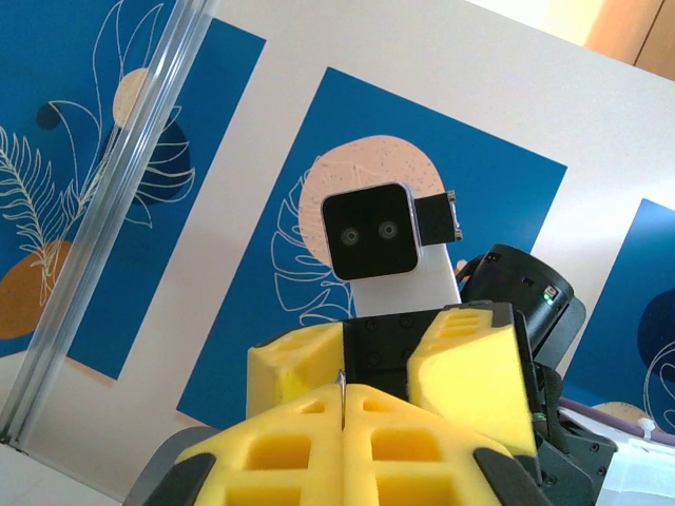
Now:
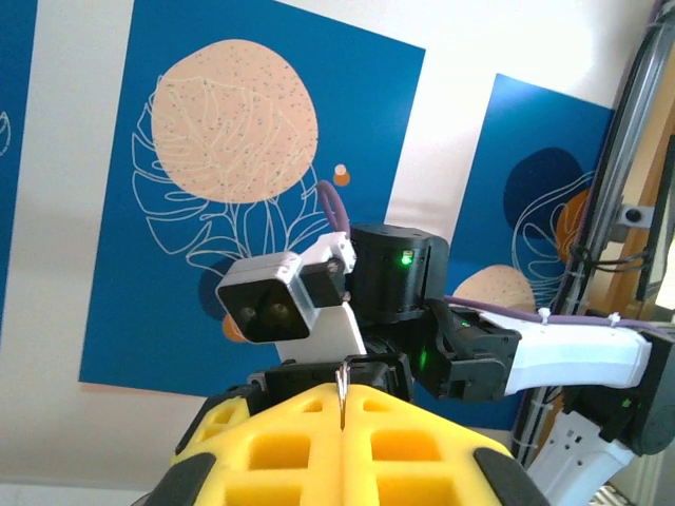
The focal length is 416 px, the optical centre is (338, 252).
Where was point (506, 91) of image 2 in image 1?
[652, 217]
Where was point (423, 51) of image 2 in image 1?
[564, 168]
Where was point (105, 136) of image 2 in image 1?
[261, 198]
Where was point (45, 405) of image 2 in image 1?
[142, 424]
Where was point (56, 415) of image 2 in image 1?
[147, 437]
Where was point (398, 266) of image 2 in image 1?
moved
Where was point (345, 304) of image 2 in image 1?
moved
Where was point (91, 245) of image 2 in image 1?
[223, 287]
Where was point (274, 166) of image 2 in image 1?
hidden
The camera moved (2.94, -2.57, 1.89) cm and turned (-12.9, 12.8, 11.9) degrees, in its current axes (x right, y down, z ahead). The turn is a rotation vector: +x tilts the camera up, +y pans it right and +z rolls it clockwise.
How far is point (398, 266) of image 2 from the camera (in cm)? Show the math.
Match in image 1: it moved, so can't triangulate
Depth by eye ≈ 27.3 cm
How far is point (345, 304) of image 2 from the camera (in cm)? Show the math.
Match in image 1: it moved, so can't triangulate
Depth by eye ≈ 21.9 cm
